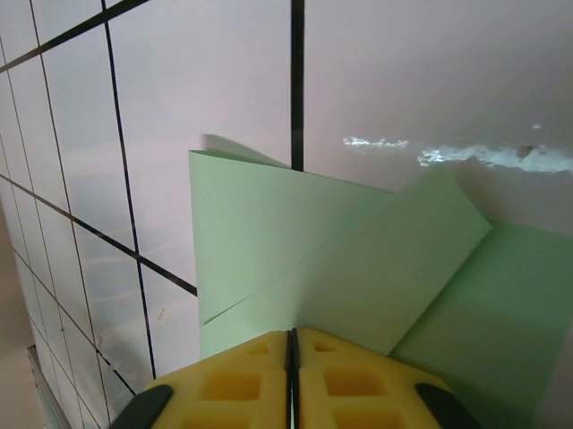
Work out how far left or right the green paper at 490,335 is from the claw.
right: 3.3 cm

